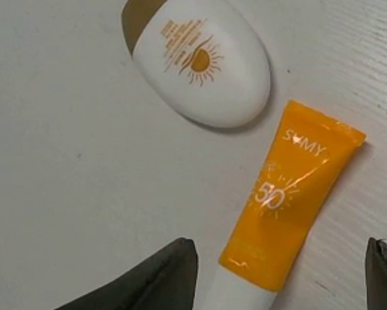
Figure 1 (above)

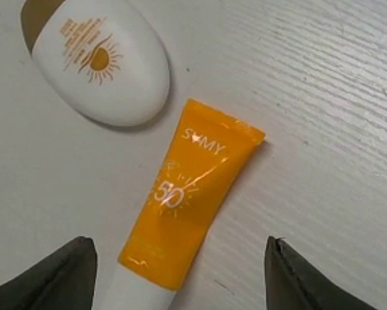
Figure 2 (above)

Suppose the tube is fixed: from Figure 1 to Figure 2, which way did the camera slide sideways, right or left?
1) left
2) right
2

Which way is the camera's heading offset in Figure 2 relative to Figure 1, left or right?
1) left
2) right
2

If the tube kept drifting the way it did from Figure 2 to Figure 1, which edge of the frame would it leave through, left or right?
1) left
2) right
2

